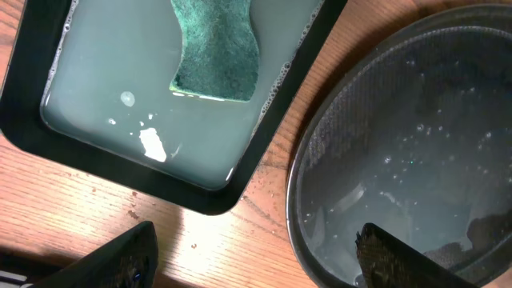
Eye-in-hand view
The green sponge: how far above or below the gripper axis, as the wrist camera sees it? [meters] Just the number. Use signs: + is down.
-0.036
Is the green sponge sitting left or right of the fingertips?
left
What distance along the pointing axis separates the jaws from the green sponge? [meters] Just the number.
0.134
